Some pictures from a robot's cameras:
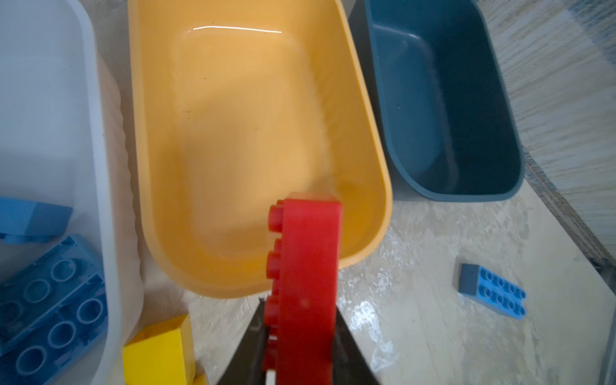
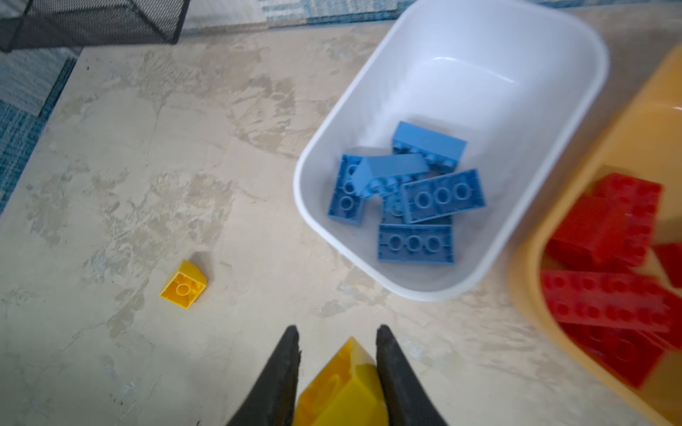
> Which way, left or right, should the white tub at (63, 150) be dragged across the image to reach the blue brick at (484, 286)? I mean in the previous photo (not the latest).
Right
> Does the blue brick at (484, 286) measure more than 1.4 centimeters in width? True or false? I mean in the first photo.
True
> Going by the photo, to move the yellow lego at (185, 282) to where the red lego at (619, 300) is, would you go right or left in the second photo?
Right
